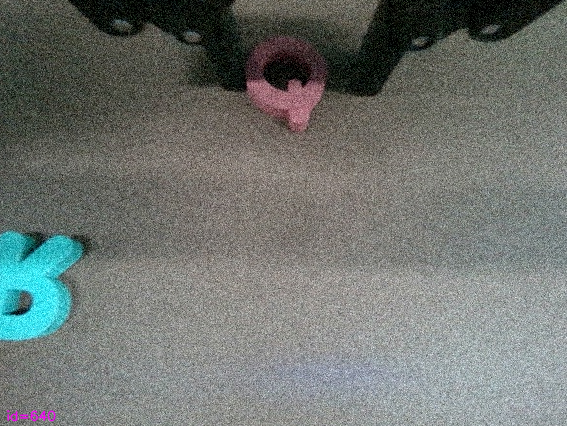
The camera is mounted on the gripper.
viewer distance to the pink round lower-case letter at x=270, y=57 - 143 millimetres
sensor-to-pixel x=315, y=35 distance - 155 millimetres
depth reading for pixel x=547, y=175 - 146 millimetres
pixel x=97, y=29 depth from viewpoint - 150 millimetres
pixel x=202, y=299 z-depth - 127 millimetres
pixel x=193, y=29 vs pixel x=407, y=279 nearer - Pixel x=193, y=29
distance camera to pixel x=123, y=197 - 134 millimetres
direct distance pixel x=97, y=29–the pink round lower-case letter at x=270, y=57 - 74 millimetres
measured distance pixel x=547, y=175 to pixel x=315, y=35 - 109 millimetres
